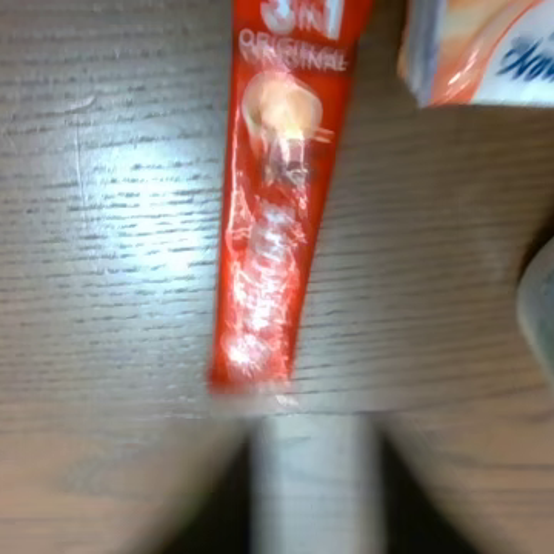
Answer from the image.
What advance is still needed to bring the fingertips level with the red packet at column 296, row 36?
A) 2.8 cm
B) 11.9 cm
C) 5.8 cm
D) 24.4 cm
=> C
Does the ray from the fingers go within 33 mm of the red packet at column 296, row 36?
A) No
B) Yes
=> A
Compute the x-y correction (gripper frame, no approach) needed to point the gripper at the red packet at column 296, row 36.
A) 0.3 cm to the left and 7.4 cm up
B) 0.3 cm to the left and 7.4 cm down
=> A
